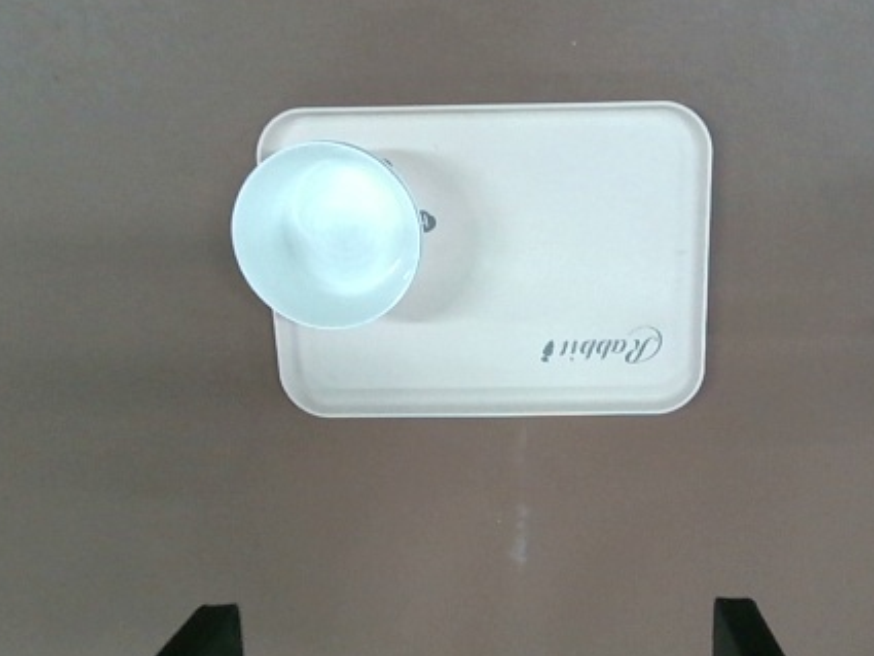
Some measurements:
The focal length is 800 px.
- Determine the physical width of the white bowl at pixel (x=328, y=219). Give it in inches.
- 4.6 inches
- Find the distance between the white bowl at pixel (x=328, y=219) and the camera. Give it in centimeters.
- 53.9 centimeters
